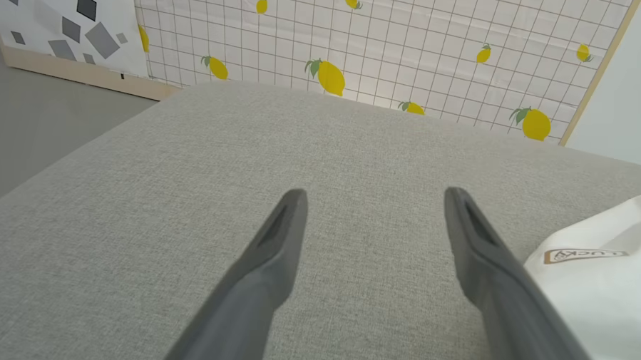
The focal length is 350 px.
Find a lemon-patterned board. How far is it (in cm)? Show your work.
Pixel: (453, 28)
Opposite edges: (142, 37), (617, 37)
Size in the image = 617 - 142 = 475 px
Actual size ~ 126.3 cm
Depth = focal length * actual size / size in the image = 350 * 126.3 / 475 = 93.1 cm
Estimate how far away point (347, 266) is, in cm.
23.2
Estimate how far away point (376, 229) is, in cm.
26.2
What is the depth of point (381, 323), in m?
0.204
